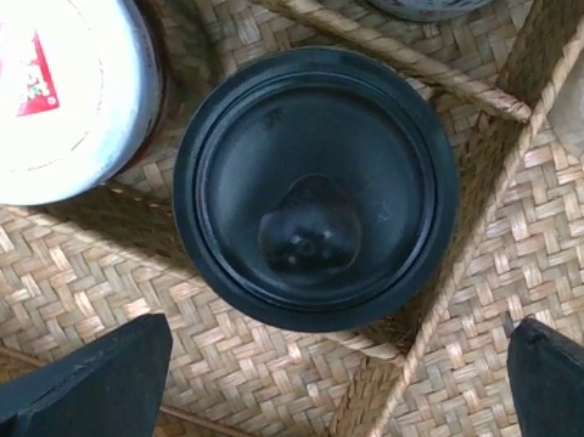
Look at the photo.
depth from camera for the surface at <332, 423>
(in cm) Leave out the unit.
26.0
depth from camera for the surface at <13, 141>
(in cm) Leave out the unit.
14.7
depth from camera for the surface at <358, 118>
(in cm) Leave out the unit.
12.7
